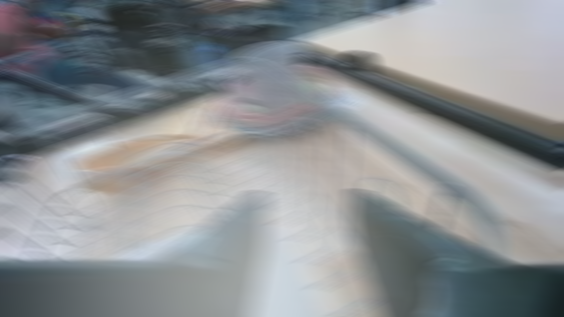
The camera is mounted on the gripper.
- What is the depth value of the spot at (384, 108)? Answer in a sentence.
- The spot at (384, 108) is at a depth of 489 millimeters.
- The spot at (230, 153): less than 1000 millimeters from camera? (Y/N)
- Y
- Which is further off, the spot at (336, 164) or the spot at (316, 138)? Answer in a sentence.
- Between the spot at (336, 164) and the spot at (316, 138), the object deeper in the scene is the spot at (316, 138).
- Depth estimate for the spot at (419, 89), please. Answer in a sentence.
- Measured from the camera, the spot at (419, 89) is 575 millimeters away.
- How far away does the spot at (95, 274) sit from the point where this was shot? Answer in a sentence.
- Looking through the camera, the spot at (95, 274) is about 34 millimeters away.
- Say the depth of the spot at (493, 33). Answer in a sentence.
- The z-distance from the camera to the spot at (493, 33) is 684 millimeters.
